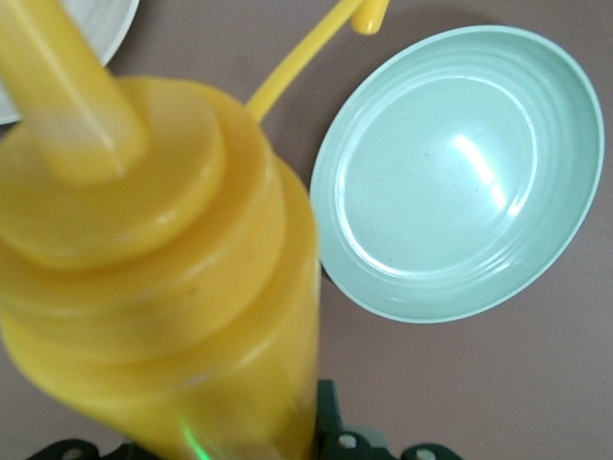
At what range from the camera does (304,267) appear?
2.71 inches

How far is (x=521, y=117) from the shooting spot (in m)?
0.30

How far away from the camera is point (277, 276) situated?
6.7 centimetres

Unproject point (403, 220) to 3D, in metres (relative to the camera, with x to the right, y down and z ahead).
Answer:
(0.068, -0.006, 0.317)

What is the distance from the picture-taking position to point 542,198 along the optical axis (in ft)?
1.07

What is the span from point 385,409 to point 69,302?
15.53 inches

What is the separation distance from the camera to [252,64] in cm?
26.0

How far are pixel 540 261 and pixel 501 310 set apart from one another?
0.210 feet

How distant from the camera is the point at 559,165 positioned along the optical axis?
315 mm

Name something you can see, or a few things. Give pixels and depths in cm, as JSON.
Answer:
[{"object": "yellow squeeze bottle", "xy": [142, 298], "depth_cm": 5.4}]

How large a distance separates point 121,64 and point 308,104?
10.8 centimetres

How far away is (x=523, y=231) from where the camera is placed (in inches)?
13.15

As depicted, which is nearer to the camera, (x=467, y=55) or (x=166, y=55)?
(x=166, y=55)

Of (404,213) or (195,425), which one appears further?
(404,213)

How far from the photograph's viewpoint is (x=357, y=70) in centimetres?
27.2

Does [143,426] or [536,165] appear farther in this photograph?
[536,165]

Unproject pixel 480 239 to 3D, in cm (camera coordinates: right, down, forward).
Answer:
(12.9, 0.7, 33.6)

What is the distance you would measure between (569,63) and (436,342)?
227 mm
